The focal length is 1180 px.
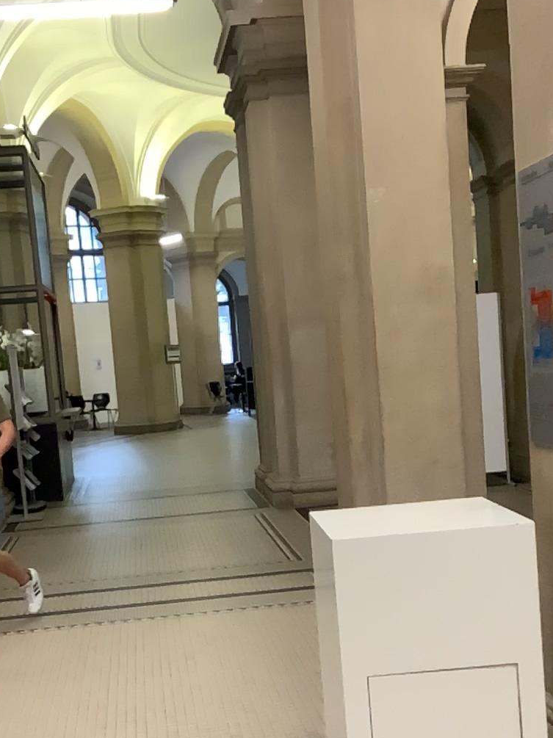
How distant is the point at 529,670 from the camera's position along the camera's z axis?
11.3 feet

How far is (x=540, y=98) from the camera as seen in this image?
12.7 feet

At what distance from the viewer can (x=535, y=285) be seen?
4.00 m

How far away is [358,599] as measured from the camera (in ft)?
11.1

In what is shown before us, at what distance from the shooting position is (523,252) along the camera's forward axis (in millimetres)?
4041

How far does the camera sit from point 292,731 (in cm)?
465

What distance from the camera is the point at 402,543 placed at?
11.2 feet

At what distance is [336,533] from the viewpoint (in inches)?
137
